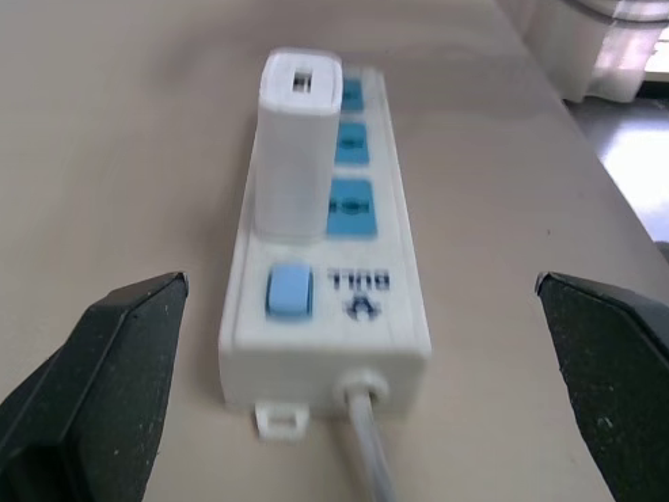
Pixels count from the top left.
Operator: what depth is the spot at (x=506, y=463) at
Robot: Roughly 15.4 centimeters.
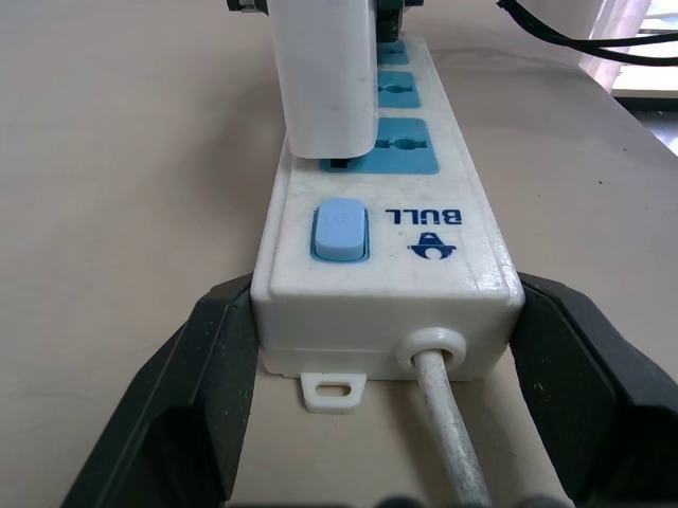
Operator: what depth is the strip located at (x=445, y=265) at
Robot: Roughly 9.0 centimeters.
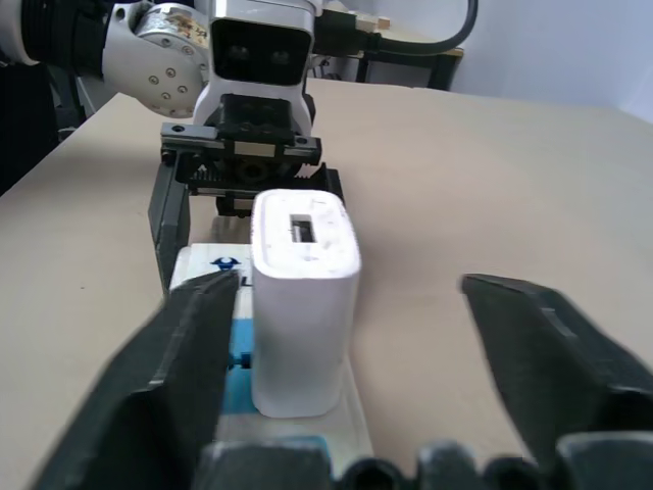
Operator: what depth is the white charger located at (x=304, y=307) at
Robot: Roughly 9.5 centimeters.
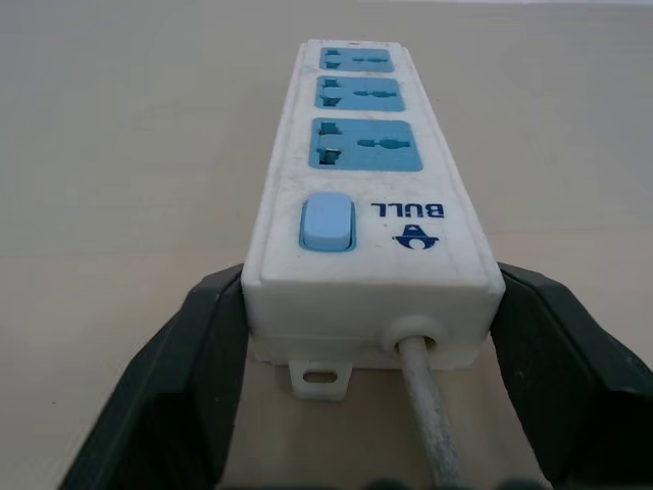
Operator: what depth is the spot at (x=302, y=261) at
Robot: Roughly 8.3 centimeters.
